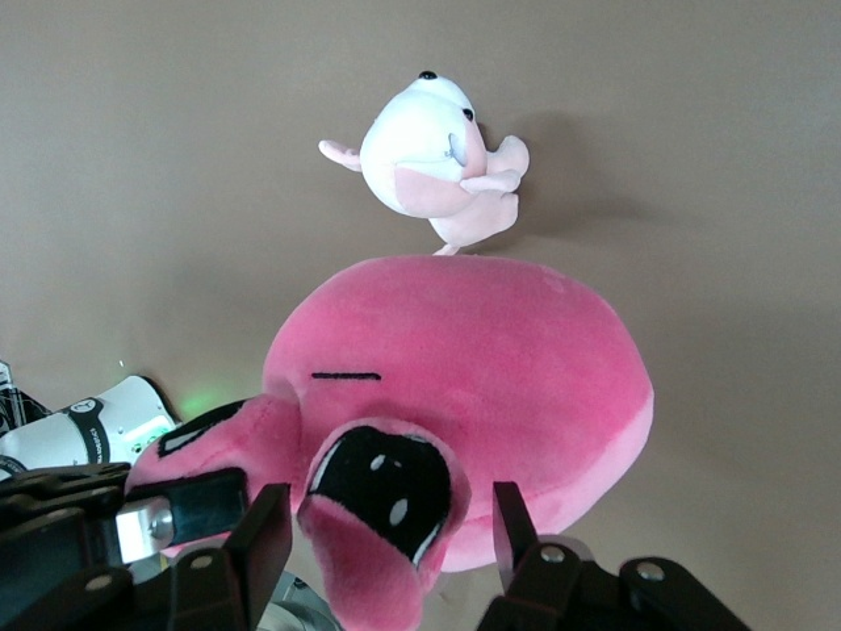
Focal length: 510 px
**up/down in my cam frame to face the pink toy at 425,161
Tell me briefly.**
Up, in its own frame.

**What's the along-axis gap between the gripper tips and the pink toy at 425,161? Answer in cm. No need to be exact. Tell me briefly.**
Looks like 24 centimetres.

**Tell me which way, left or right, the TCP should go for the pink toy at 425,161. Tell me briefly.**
Right.

